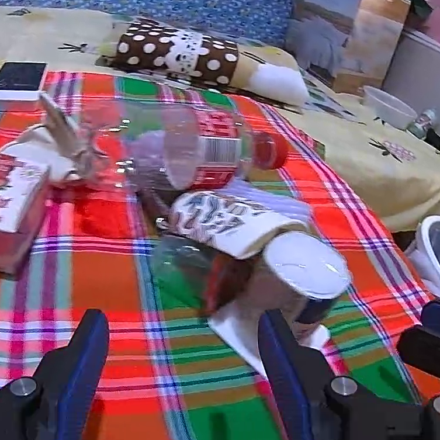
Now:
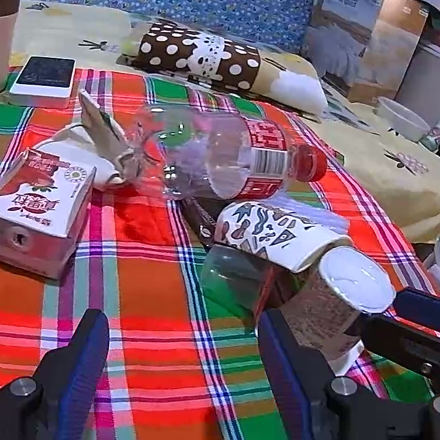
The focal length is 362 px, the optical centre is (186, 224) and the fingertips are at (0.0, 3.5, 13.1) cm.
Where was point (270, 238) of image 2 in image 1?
[218, 226]
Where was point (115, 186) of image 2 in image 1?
[73, 182]
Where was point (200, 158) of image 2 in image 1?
[156, 150]
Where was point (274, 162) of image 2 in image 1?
[225, 150]
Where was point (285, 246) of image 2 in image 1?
[232, 233]
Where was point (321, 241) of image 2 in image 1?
[269, 227]
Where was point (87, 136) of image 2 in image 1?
[48, 136]
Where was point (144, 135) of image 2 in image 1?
[92, 130]
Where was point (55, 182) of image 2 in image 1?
[10, 181]
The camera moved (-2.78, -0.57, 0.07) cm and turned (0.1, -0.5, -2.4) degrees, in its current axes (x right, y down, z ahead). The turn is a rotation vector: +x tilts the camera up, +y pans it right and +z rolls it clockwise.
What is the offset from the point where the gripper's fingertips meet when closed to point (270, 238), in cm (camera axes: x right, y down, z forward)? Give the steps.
In image 1: (218, 226)
Lens distortion: small
With the camera's turn undone = (218, 226) rotated by (-0.1, 0.5, 2.4) degrees = (221, 228)
Parallax in x = 221 - 270 = -49 px
Pixels from centre = 221 - 186 = 35 px
Depth = (focal length × move right - pixels from centre × move ahead) / parallax = (362 × (-2.78) - 35 × 0.07) / (-49) = (-1006.36 - 2.45) / (-49) = -1008.81 / (-49) = 20.6 cm
Right of the camera = (x - centre x) × depth / focal length = (270 - 186) × 20.6 / 362 = 4.8 cm
Down from the camera = (y - centre y) × depth / focal length = (238 - 224) × 20.6 / 362 = 0.8 cm
From the fingertips = (right, down, depth) - fingertips = (4.8, 0.8, 20.6) - (0.0, 3.5, 13.1) = (4.8, -2.7, 7.5) cm
Between the fingers? no
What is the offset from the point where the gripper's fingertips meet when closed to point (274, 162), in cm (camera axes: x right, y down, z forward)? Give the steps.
In image 1: (225, 150)
Lens distortion: small
With the camera's turn undone = (225, 150) rotated by (-0.1, 0.5, 2.4) degrees = (231, 152)
Parallax in x = 231 - 274 = -43 px
Pixels from centre = 231 - 186 = 45 px
Depth = (focal length × move right - pixels from centre × move ahead) / parallax = (362 × (-2.78) - 45 × 0.07) / (-43) = (-1006.36 - 3.15) / (-43) = -1009.51 / (-43) = 23.5 cm
Right of the camera ≈ 5.9 cm
Down from the camera ≈ -4.2 cm
From the fingertips = (right, down, depth) - fingertips = (5.9, -4.2, 23.5) - (0.0, 3.5, 13.1) = (5.9, -7.7, 10.4) cm
Between the fingers? no
